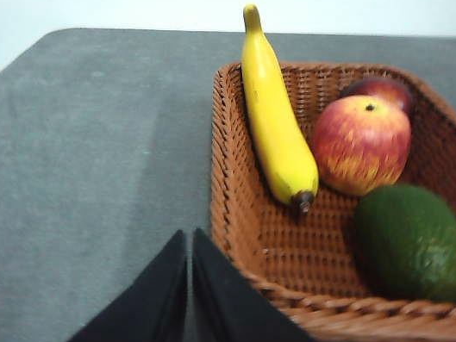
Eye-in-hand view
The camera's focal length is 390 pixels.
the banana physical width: 39 millimeters
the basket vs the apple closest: the basket
